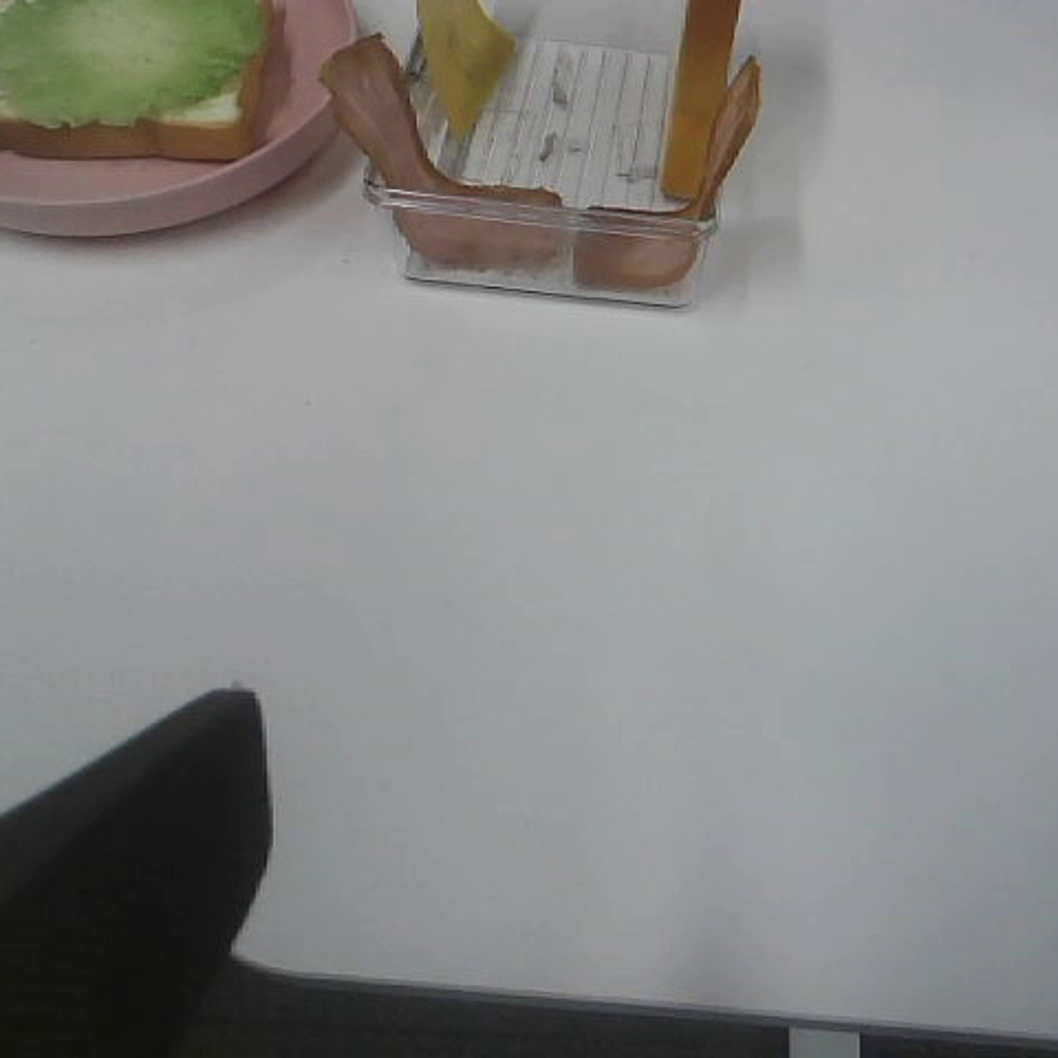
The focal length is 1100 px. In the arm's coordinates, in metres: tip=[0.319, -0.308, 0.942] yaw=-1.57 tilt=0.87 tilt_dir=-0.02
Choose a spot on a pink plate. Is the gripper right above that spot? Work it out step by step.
Pink plate: at (42, 197)
Where the gripper would land: (655, 970)
Gap right in the image ≈ -0.249 m
Gap up in the image ≈ 0.288 m
Image right, in the arm's axes = (cos(yaw), sin(yaw)) = (cos(-1.57), sin(-1.57)) = (0.001, -1.000)
Image up, in the arm's axes = (-sin(yaw), cos(yaw)) = (1.000, 0.001)
Move = gap right × image right + gap up × image up = -0.249 × (0.001, -1.000) + 0.288 × (1.000, 0.001) = (0.288, 0.249) m
New position = tip + move = (0.319, -0.308) + (0.288, 0.249) = (0.607, -0.059) m
Distance to move = √(0.288² + 0.249²) = 0.381 m
Lined up (within 0.02 m)? 0.381 ≥ 0.02, so no
